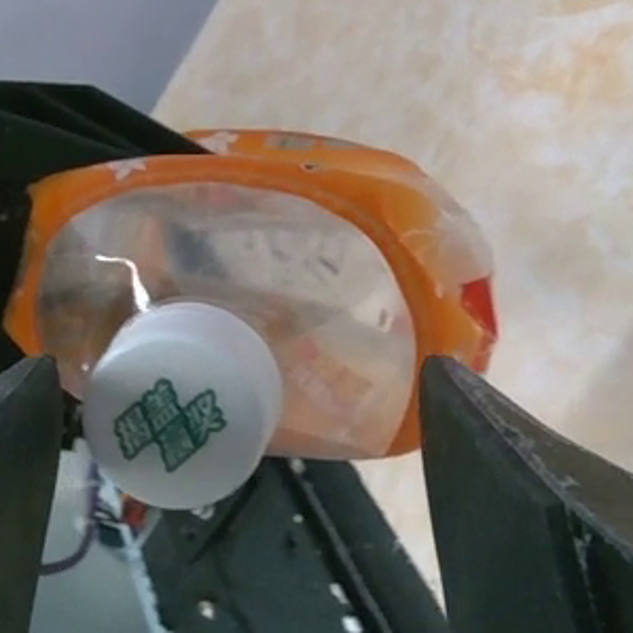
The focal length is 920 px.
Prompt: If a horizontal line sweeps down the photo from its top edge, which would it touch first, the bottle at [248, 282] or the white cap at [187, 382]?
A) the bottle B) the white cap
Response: A

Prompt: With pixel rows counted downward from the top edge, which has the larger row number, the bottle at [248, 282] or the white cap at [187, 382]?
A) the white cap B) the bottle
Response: A

